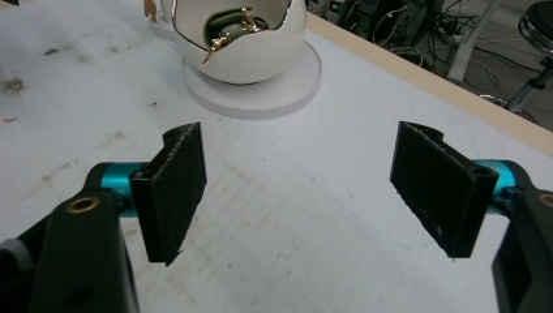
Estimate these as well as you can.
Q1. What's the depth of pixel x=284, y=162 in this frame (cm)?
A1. 27.0

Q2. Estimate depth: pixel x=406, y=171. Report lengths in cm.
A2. 10.2

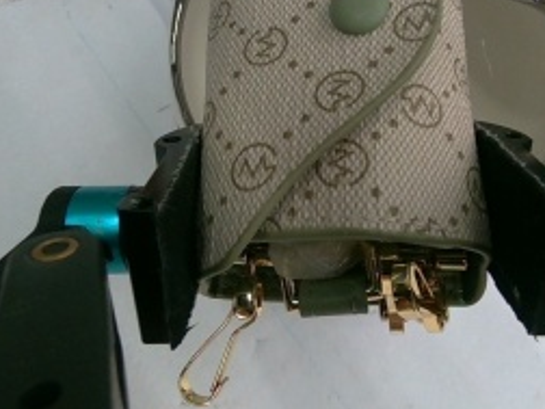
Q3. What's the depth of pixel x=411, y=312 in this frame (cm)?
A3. 9.1

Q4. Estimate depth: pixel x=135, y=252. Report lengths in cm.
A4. 7.8

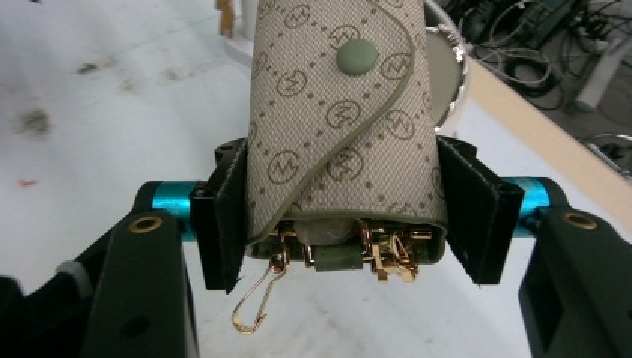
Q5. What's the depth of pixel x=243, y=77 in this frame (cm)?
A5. 30.4

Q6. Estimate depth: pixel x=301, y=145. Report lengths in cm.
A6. 9.0

